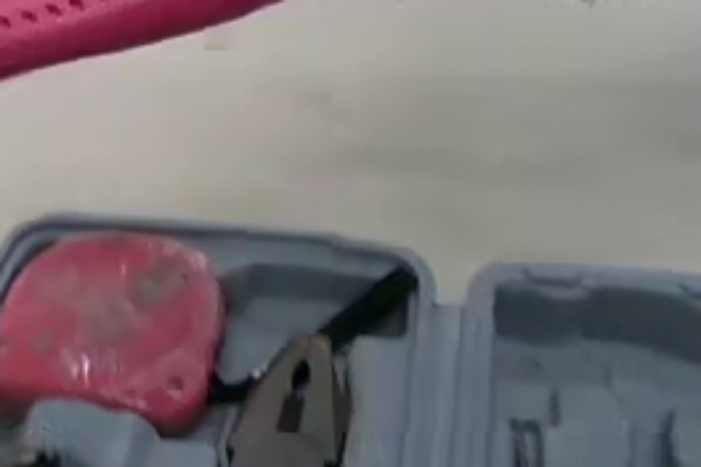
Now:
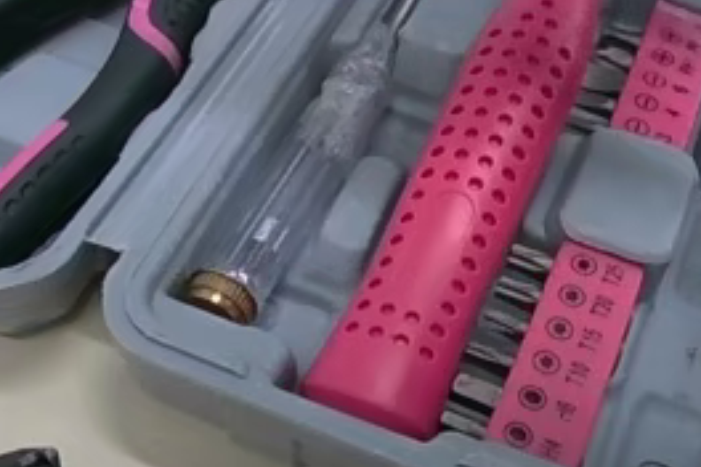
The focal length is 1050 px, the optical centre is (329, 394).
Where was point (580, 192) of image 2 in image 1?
out of view
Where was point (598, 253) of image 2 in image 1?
out of view
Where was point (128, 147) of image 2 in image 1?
out of view
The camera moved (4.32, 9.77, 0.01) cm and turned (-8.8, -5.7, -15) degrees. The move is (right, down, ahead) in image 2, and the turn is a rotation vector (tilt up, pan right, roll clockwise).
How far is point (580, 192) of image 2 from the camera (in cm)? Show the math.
Match in image 1: out of view, so can't triangulate
Depth by eye ~ 19.3 cm
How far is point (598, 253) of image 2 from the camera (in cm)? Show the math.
Match in image 1: out of view, so can't triangulate
Depth by eye ~ 18.7 cm
